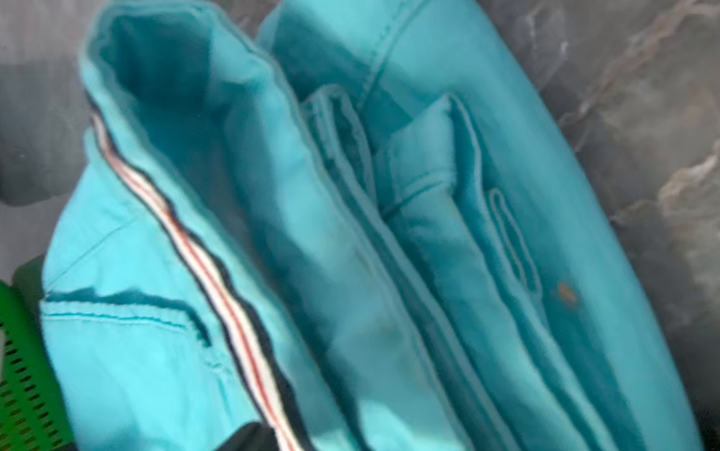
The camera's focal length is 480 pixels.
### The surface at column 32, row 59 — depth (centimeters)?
Its depth is about 27.7 centimeters.

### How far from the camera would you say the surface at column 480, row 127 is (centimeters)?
Maybe 8.6 centimeters.

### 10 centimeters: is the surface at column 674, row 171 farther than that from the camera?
no

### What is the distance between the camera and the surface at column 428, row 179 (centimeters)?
Roughly 8.9 centimeters from the viewpoint.

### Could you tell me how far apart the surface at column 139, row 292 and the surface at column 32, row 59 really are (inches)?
I get 6.3 inches.

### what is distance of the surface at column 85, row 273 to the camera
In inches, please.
The camera is 7.9 inches from the surface at column 85, row 273.

